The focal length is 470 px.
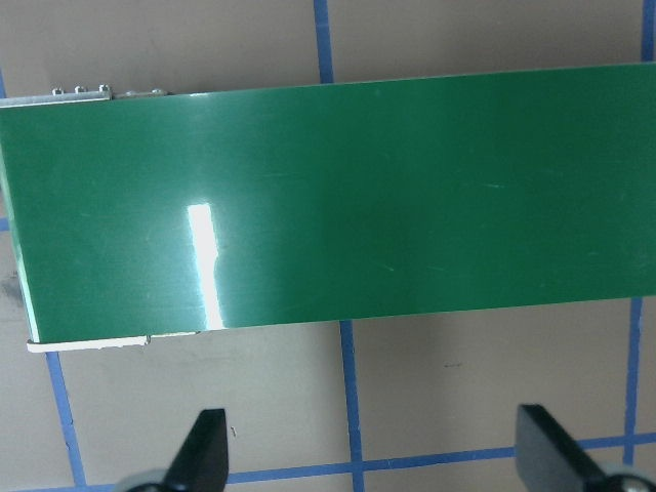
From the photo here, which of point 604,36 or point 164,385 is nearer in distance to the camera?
point 604,36

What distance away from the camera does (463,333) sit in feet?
1.291

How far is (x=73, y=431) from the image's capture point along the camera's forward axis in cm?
40.0

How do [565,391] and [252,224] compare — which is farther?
[565,391]

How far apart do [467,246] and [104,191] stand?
9.29 inches

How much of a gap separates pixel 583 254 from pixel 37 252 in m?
0.358

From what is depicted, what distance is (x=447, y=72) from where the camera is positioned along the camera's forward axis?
35.4 cm

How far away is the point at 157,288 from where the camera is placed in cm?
31.1

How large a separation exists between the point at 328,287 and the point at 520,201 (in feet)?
0.450

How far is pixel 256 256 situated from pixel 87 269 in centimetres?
11.0

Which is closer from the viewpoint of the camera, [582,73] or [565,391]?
[582,73]

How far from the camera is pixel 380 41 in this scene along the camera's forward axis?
1.144 feet

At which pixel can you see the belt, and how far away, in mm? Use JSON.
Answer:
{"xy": [328, 205], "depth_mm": 305}

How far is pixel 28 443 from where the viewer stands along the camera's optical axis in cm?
40.1

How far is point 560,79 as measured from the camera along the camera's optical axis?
0.296 meters

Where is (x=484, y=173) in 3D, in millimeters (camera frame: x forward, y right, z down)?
(305, 97, -45)

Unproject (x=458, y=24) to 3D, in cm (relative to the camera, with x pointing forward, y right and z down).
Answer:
(34.8, 9.2, -16.1)

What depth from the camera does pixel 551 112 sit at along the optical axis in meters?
0.299
